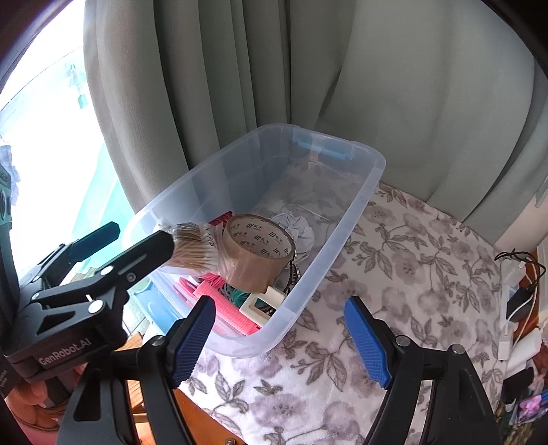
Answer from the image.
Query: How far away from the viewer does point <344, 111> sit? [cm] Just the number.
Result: 35.5
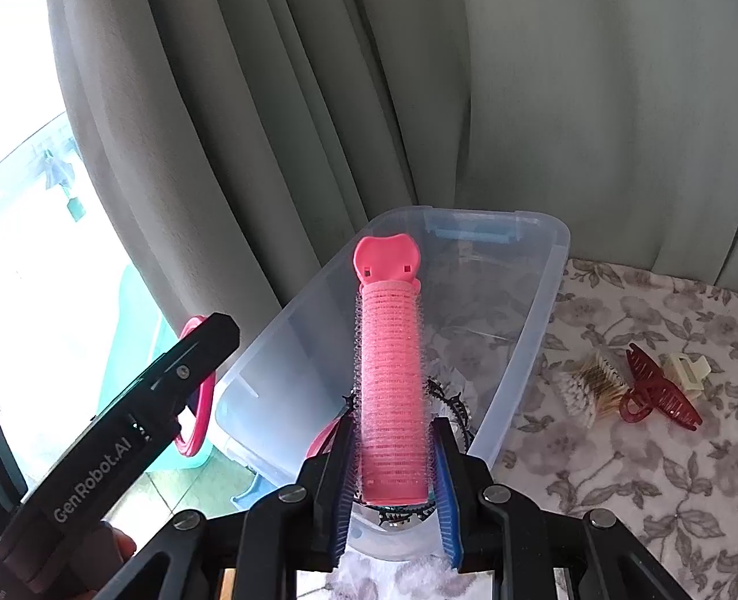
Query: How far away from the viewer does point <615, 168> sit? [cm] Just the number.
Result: 32.5
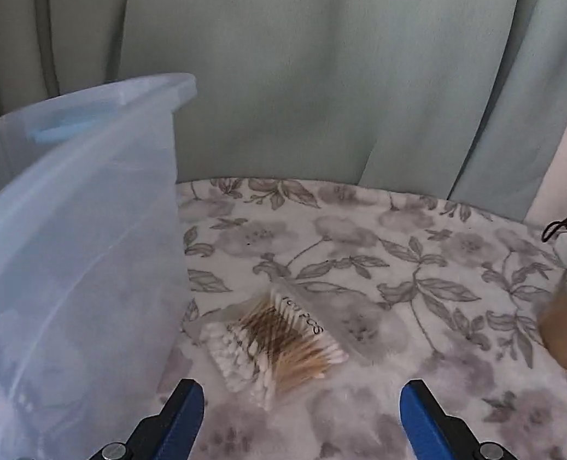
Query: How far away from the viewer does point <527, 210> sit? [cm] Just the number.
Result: 36.6
